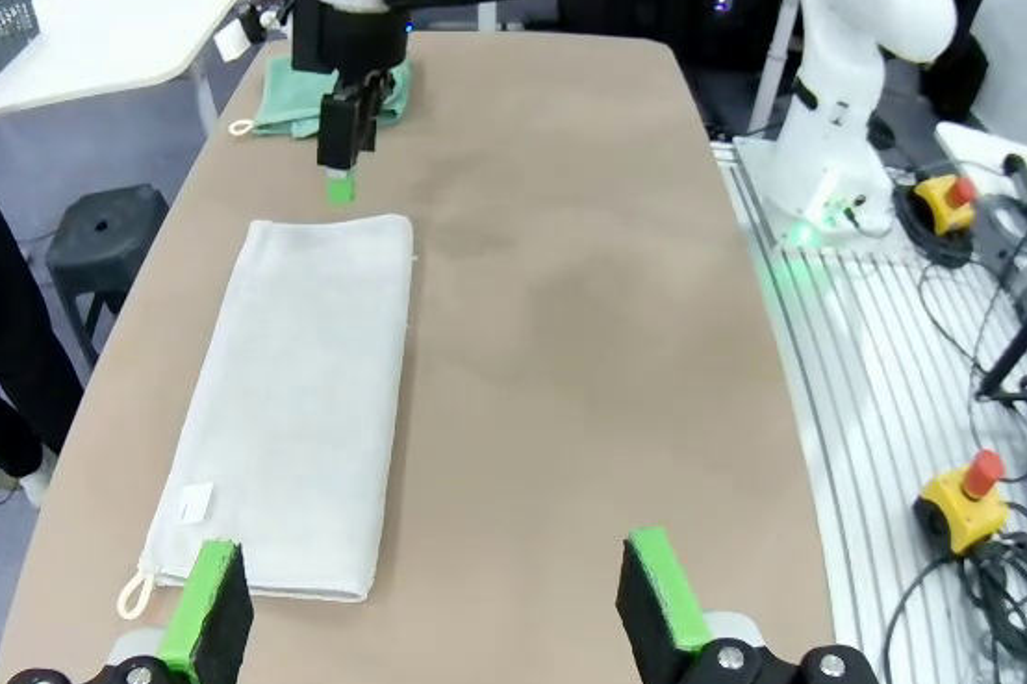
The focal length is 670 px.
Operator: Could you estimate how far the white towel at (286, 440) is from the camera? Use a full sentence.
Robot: From where the picture was taken, the white towel at (286, 440) is about 502 mm away.
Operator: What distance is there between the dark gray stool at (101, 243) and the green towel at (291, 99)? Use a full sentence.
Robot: As the crow flies, the dark gray stool at (101, 243) to the green towel at (291, 99) is 839 mm.
